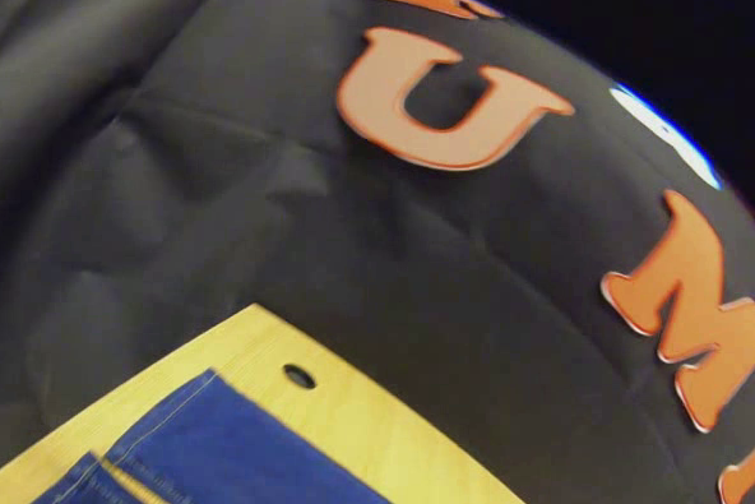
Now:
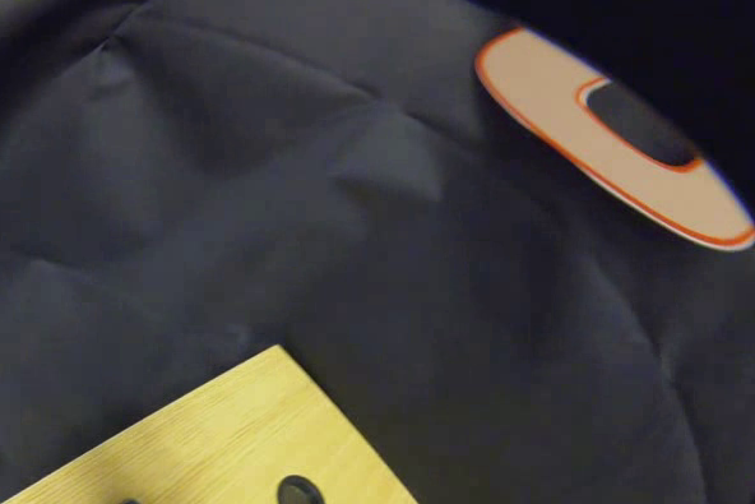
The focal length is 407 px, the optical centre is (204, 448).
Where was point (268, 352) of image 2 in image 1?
[247, 309]
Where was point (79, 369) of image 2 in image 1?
[116, 349]
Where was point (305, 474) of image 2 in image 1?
[295, 363]
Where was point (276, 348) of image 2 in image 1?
[253, 305]
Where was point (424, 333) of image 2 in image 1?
[340, 270]
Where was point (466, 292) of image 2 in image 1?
[356, 240]
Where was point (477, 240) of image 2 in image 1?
[353, 210]
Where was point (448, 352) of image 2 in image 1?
[358, 277]
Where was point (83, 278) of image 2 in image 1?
[115, 281]
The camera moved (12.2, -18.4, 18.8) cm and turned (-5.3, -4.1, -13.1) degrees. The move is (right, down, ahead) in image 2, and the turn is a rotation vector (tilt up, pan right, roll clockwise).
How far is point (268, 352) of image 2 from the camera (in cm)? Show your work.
Match in image 1: (247, 309)
Lens distortion: too large to triangulate
Depth: about 46.2 cm
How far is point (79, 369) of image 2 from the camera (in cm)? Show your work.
Match in image 1: (116, 349)
Lens distortion: too large to triangulate
Depth: about 54.7 cm
